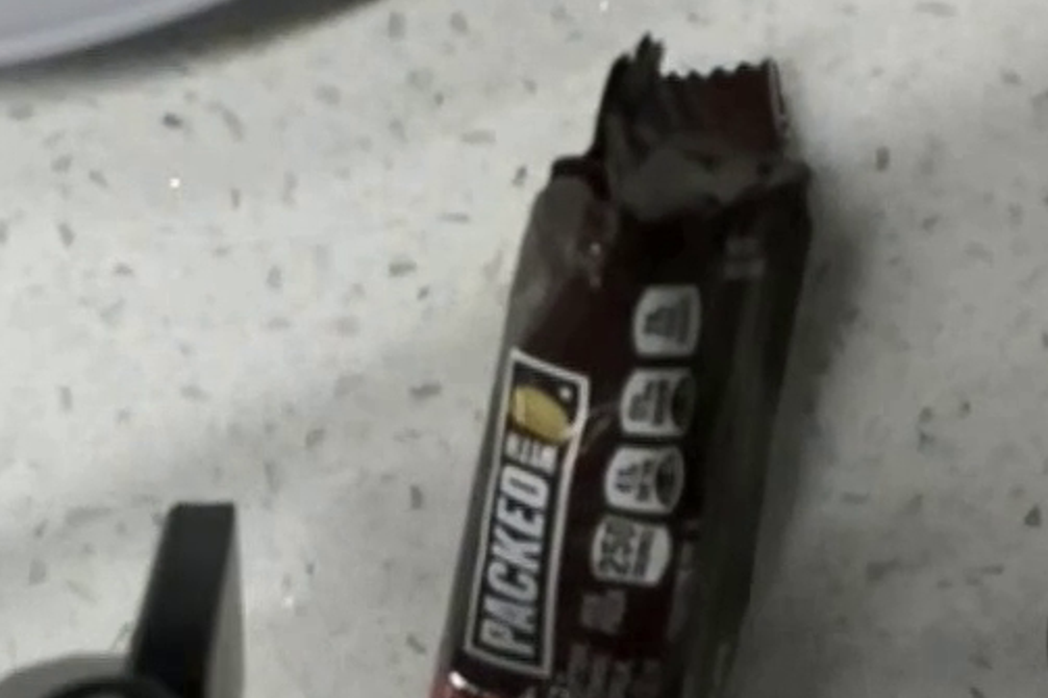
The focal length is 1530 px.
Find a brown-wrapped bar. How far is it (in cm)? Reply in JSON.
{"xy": [669, 226], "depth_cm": 15.1}
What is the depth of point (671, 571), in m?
0.160
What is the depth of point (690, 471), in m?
0.157
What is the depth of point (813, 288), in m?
0.179
